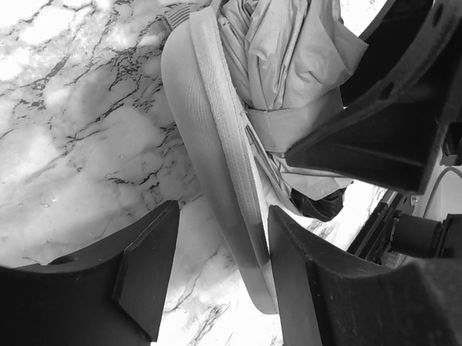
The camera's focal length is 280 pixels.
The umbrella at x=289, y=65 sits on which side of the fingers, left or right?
right

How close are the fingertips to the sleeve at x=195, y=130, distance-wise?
2.0 inches

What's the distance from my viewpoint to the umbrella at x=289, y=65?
5.9 inches

